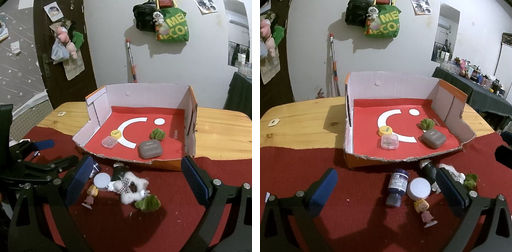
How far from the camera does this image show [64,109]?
23.43 inches

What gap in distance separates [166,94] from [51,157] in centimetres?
39.8

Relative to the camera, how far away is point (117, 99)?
1.343ft

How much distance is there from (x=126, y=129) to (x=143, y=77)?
124.8 cm

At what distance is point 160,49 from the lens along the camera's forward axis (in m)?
1.105

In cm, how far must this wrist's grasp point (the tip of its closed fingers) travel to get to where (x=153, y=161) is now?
7.3

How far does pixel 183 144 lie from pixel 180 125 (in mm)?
79

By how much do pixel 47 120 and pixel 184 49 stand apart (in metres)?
1.380

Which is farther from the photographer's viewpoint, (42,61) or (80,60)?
(80,60)

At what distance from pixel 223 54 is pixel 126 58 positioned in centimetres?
118.9

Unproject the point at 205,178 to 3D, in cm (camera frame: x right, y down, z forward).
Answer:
(5.6, 3.8, 6.6)

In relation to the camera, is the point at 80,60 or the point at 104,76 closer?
the point at 80,60

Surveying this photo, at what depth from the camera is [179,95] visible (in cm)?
31.8

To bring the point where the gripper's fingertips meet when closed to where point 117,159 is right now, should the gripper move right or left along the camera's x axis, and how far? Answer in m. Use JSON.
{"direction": "left", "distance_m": 0.027}

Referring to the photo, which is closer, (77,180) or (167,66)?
(77,180)

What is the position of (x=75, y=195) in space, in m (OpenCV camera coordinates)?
(-0.037, 0.050, 0.071)

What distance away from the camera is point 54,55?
981mm

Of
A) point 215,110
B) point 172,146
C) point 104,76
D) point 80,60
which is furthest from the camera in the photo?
point 104,76

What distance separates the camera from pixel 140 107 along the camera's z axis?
0.392 metres

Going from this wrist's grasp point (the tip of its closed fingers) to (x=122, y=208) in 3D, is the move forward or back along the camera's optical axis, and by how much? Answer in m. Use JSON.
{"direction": "forward", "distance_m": 0.045}

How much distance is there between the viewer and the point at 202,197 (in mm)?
58

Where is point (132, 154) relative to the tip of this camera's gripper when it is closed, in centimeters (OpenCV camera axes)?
(0.4, 3.0, 14.1)

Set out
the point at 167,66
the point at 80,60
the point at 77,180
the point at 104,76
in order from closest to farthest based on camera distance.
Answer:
the point at 77,180 → the point at 167,66 → the point at 80,60 → the point at 104,76

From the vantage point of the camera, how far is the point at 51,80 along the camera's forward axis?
3.526ft

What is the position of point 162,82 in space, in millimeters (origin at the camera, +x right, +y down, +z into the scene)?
(437, -531, 1349)

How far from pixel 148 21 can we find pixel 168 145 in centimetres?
119.5

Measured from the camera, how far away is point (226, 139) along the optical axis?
0.810ft
